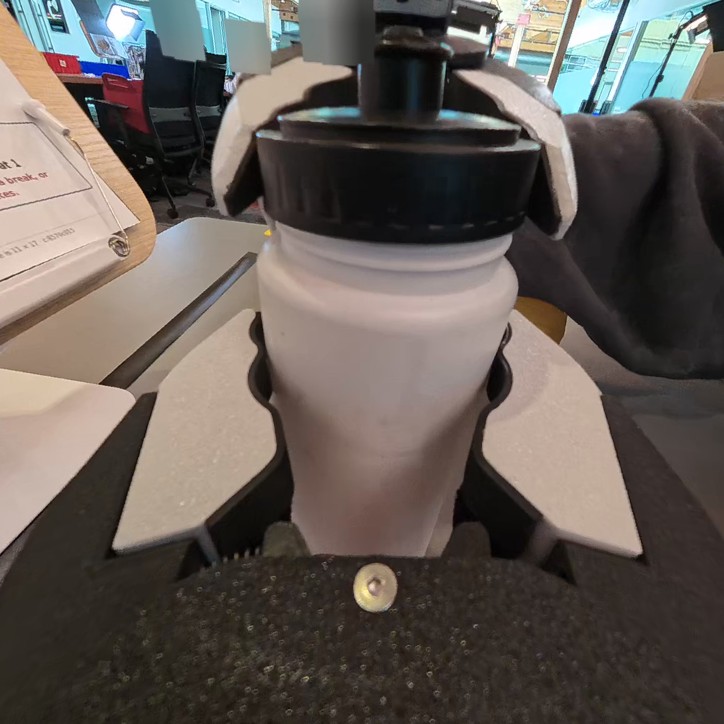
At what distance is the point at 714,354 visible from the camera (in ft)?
0.829

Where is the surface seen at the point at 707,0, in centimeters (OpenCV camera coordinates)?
(405.8, -425.0, 368.0)

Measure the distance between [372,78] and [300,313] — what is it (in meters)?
0.051

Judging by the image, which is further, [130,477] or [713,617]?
[130,477]

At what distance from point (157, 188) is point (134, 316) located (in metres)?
3.072

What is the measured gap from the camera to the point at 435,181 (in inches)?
2.39

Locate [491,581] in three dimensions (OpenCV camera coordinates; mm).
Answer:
(18, 30, 51)

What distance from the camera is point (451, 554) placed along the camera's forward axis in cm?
5.8

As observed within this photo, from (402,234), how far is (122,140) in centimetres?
322.3

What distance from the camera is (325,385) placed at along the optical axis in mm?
93

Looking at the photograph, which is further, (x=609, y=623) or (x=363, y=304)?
(x=363, y=304)

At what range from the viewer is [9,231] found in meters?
0.178

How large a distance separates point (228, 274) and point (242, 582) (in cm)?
48.6

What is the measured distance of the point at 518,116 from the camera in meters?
0.095

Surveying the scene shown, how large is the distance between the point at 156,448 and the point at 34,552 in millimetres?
22

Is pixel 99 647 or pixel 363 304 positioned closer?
pixel 99 647

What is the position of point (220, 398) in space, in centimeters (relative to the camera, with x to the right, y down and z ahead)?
(-3.3, 0.8, 8.8)

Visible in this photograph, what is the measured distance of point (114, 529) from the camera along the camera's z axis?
6.4 centimetres

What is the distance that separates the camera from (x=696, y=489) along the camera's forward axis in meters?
0.262

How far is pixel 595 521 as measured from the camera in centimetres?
6.1

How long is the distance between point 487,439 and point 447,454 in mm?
37
